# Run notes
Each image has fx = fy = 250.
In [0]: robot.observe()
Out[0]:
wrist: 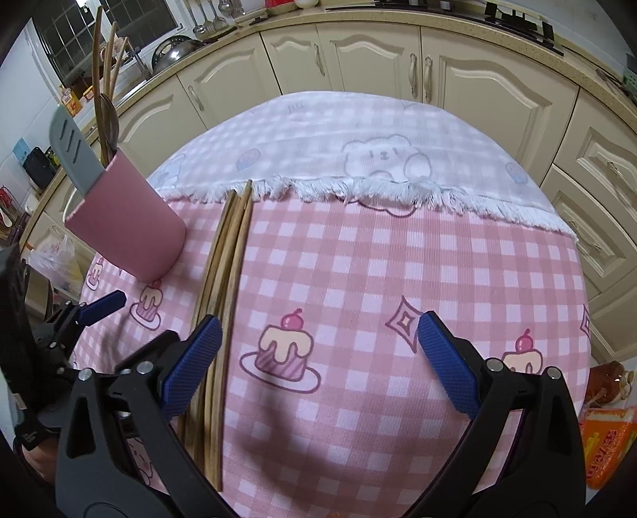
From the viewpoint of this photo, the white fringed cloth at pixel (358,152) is 8.4 inches away.
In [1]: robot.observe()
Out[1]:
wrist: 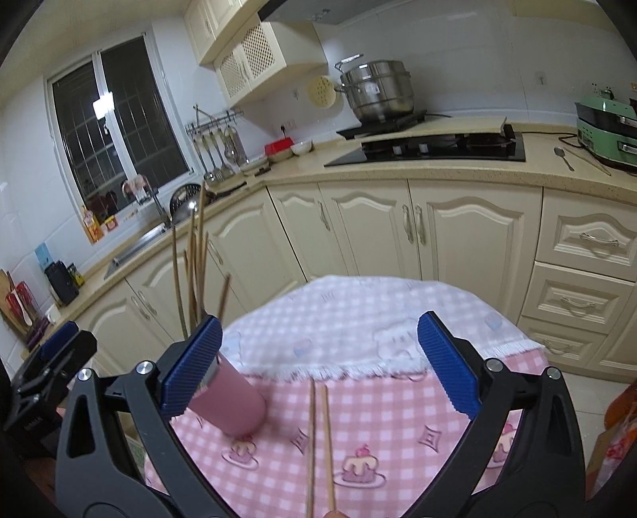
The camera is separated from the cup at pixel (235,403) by 8.7 inches.
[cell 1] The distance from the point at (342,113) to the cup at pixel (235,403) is 59.5 inches.
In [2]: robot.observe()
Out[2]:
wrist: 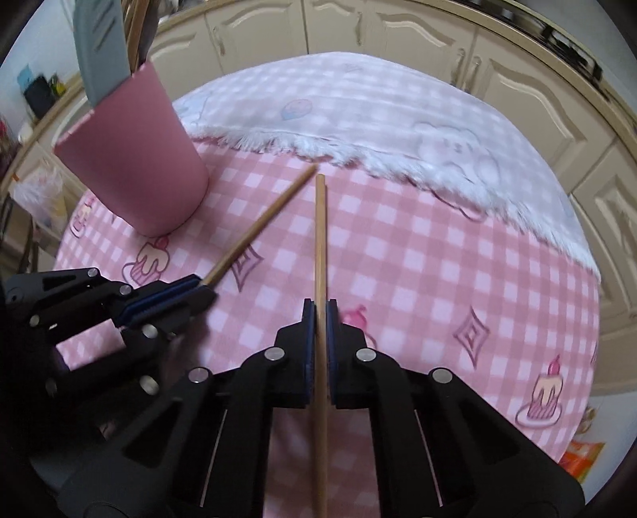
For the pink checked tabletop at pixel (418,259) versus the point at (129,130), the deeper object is the pink checked tabletop at pixel (418,259).
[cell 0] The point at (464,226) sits 6.2 inches from the camera.
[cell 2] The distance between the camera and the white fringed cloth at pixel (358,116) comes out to 7.5 inches.
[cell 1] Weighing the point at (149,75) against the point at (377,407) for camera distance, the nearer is the point at (377,407).
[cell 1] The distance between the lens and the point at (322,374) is 11.4 inches.
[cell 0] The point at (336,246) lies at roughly 6.9 inches from the camera.
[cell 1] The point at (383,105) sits 32.1 inches from the camera.
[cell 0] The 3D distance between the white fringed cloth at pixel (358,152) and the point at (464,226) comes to 4.5 inches.
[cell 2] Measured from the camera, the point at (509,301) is 4.7 inches away.
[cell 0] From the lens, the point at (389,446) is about 3.9 inches away.
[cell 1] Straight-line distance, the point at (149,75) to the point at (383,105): 65.7 inches.
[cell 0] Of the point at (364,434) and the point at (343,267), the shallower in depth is the point at (364,434).
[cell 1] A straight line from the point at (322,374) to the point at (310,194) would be 33.7 inches long.
